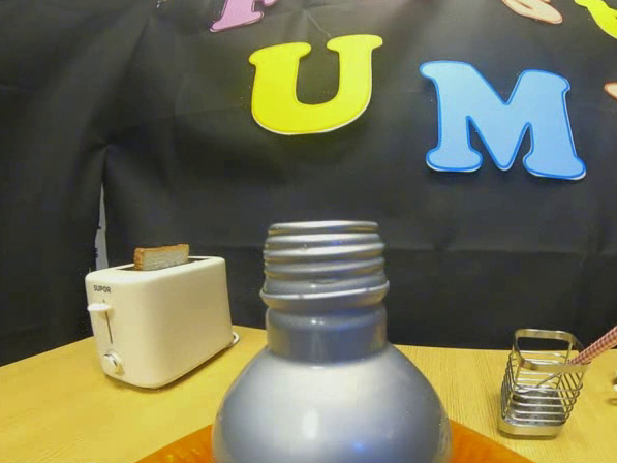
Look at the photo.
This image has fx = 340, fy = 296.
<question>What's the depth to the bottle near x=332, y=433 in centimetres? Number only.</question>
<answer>6.0</answer>
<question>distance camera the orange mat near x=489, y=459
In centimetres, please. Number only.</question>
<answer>7.4</answer>
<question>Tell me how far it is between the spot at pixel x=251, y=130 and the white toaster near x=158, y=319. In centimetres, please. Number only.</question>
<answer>55.5</answer>
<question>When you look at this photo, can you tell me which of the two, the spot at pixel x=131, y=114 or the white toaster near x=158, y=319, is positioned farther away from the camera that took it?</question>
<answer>spot at pixel x=131, y=114</answer>
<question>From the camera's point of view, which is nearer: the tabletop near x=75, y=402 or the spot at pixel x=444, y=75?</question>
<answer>tabletop near x=75, y=402</answer>
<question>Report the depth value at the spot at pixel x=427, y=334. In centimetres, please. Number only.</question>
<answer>60.2</answer>
